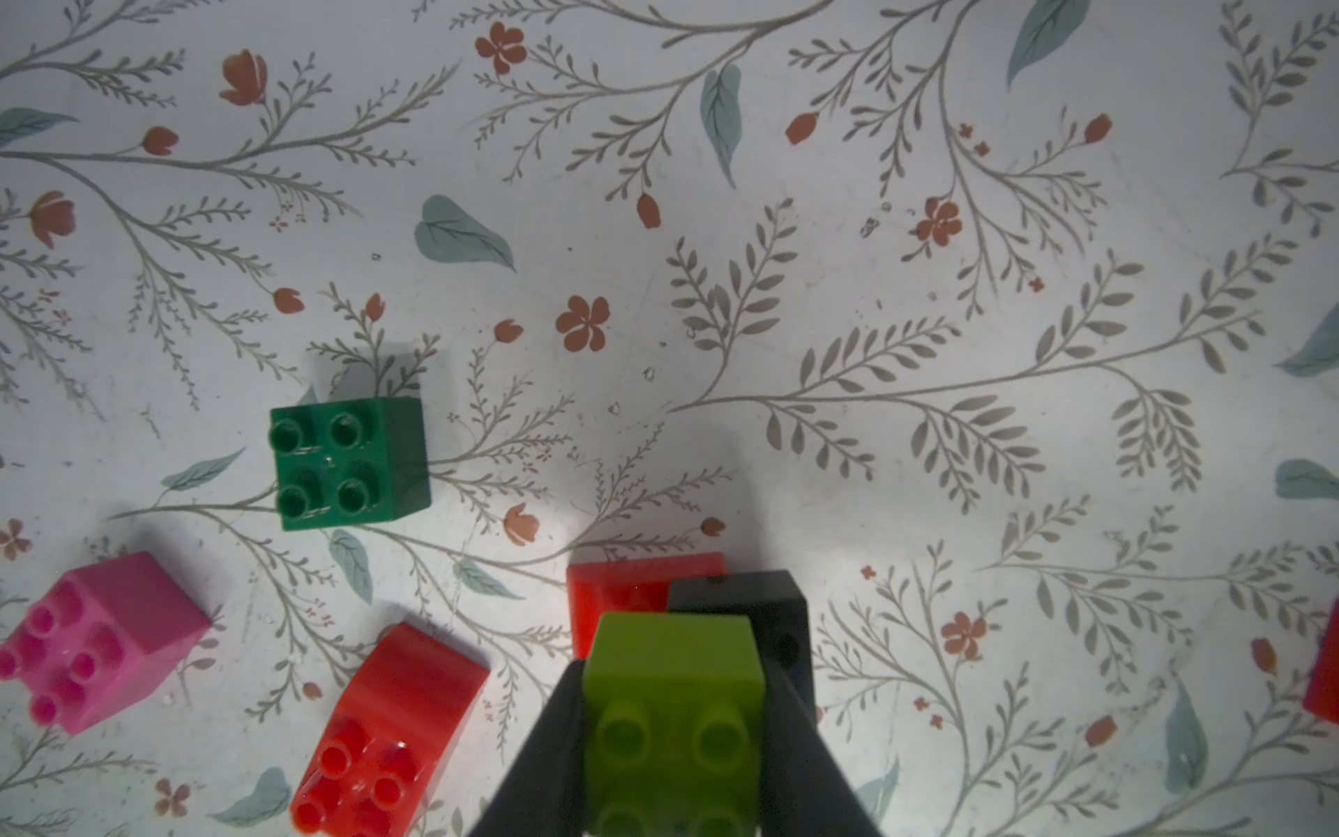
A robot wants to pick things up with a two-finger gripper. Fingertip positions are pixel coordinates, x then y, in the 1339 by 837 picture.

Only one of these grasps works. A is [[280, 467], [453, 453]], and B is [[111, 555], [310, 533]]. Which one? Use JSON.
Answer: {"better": "A", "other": "finger_hits_object"}

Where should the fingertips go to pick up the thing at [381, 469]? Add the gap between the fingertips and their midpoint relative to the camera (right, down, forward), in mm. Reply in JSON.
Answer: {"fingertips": [[359, 599], [368, 318]], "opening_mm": 78, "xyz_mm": [-90, 12, 138]}

